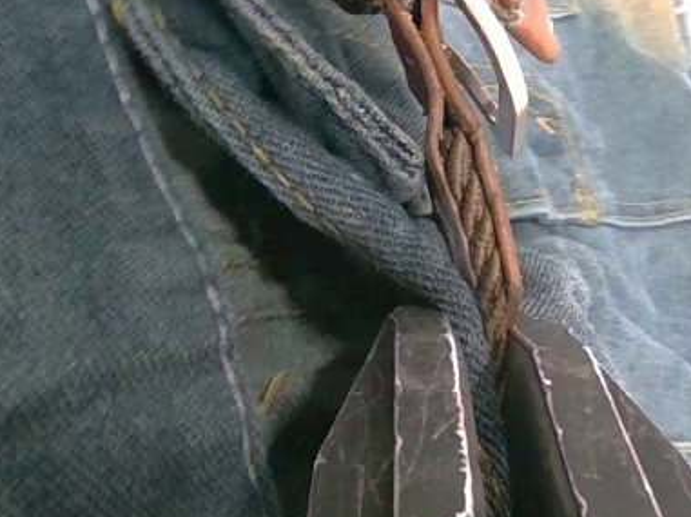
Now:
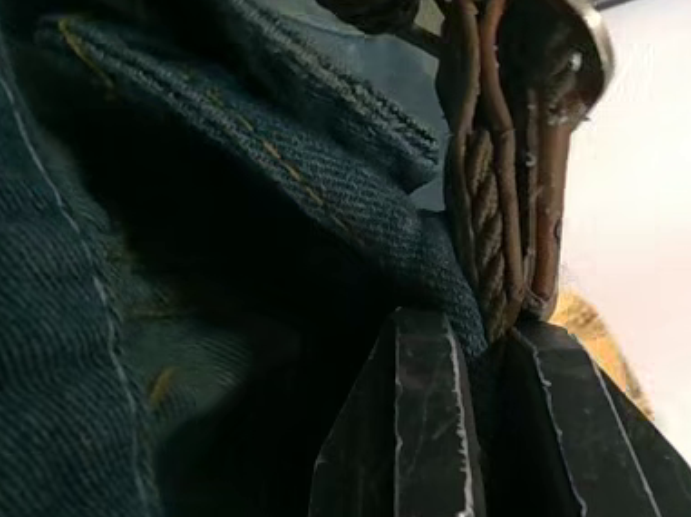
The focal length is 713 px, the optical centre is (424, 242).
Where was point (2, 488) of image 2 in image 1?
on the gripper
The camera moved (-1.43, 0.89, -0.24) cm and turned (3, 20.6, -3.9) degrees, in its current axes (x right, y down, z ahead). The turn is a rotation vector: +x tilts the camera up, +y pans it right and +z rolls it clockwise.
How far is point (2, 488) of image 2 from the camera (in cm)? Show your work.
In image 1: it moves with the camera, so can't triangulate
Depth ≈ 6.0 cm
